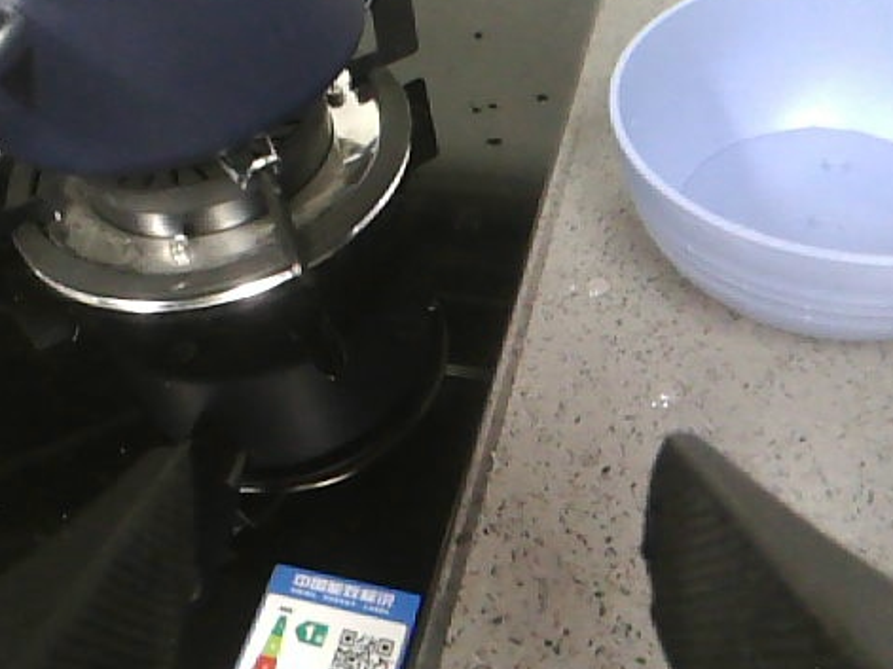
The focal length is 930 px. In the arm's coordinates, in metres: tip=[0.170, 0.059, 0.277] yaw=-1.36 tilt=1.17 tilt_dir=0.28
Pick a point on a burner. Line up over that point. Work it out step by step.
Burner: pixel (207, 235)
Spot straight below the gripper: below the picture
Offset right in the picture ≈ -0.109 m
Offset up in the picture ≈ 0.212 m
Picture right, in the arm's axes = (cos(yaw), sin(yaw)) = (cos(-1.36), sin(-1.36)) = (0.209, -0.978)
Picture up, in the arm's axes = (-sin(yaw), cos(yaw)) = (0.978, 0.209)
Move = offset right × picture right + offset up × picture up = -0.109 × (0.209, -0.978) + 0.212 × (0.978, 0.209) = (0.185, 0.151) m
New position = tip + move = (0.170, 0.059) + (0.185, 0.151) = (0.355, 0.210) m
Length of the move = √(0.185² + 0.151²) = 0.239 m
Lined up before the move (within 0.02 m)? 0.239 ≥ 0.02, so no
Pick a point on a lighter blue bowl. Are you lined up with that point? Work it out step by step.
Lighter blue bowl: pixel (820, 122)
Spot straight below the gripper: below the picture
Offset right in the picture ≈ 0.137 m
Offset up in the picture ≈ 0.237 m
Picture right, in the arm's axes = (cos(yaw), sin(yaw)) = (cos(-1.36), sin(-1.36)) = (0.209, -0.978)
Picture up, in the arm's axes = (-sin(yaw), cos(yaw)) = (0.978, 0.209)
Move = offset right × picture right + offset up × picture up = 0.137 × (0.209, -0.978) + 0.237 × (0.978, 0.209) = (0.260, -0.084) m
New position = tip + move = (0.170, 0.059) + (0.260, -0.084) = (0.430, -0.025) m
Length of the move = √(0.260² + (-0.084)²) = 0.273 m
Lined up (within 0.02 m)? 0.273 ≥ 0.02, so no
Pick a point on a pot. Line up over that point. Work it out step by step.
Pot: pixel (131, 0)
Spot straight below the gripper: below the picture
Offset right in the picture ≈ -0.090 m
Offset up in the picture ≈ 0.191 m
Picture right, in the arm's axes = (cos(yaw), sin(yaw)) = (cos(-1.36), sin(-1.36)) = (0.209, -0.978)
Picture up, in the arm's axes = (-sin(yaw), cos(yaw)) = (0.978, 0.209)
Move = offset right × picture right + offset up × picture up = -0.090 × (0.209, -0.978) + 0.191 × (0.978, 0.209) = (0.168, 0.128) m
New position = tip + move = (0.170, 0.059) + (0.168, 0.128) = (0.338, 0.187) m
Length of the move = √(0.168² + 0.128²) = 0.211 m
Lined up before the move (within 0.02 m)? 0.211 ≥ 0.02, so no
